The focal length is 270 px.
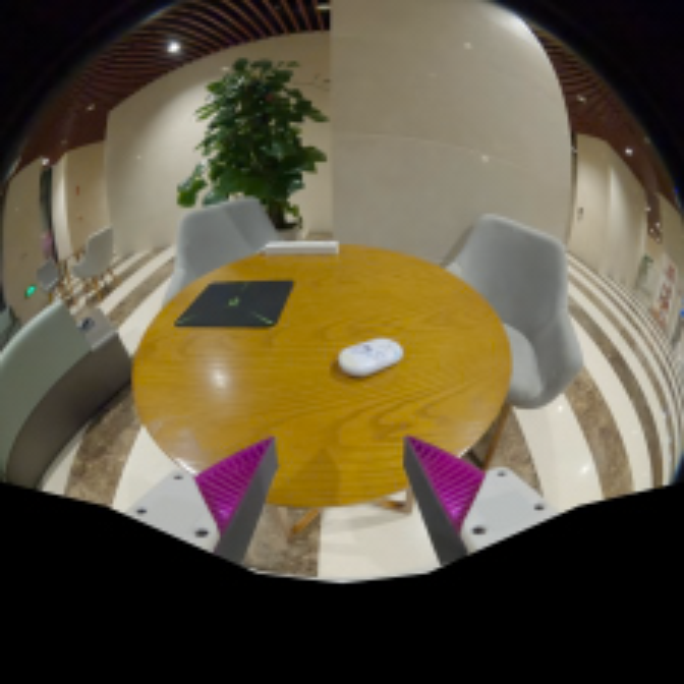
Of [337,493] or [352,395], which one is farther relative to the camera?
[352,395]

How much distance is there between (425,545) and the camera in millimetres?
779

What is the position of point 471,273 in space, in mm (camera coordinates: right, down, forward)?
(596, -312, 1102)

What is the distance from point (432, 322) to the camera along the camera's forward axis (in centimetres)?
51.2

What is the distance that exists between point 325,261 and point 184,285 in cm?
69.1

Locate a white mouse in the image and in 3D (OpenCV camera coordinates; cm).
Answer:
(371, 358), at (4.3, 2.6, 39.7)

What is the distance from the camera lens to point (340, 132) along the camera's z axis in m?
0.92

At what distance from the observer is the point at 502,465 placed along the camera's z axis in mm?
1049

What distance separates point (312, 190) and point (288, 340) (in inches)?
143.17

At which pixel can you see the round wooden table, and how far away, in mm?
(291, 392), 373 mm

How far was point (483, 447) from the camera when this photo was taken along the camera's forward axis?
111.0 centimetres

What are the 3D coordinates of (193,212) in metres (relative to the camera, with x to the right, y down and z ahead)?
(-0.781, -0.678, 1.125)

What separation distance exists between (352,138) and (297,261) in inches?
27.74

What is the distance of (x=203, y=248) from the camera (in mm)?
1182

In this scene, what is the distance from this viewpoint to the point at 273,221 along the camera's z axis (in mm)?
1905

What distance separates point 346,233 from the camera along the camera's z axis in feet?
4.03

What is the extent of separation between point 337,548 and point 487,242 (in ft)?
4.77

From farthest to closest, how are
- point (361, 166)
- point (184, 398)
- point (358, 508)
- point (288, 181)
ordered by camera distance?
point (288, 181)
point (361, 166)
point (358, 508)
point (184, 398)

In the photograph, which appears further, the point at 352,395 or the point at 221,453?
the point at 352,395

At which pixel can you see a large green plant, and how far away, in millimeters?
(254, 129), 1271 millimeters

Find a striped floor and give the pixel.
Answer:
(627, 398)
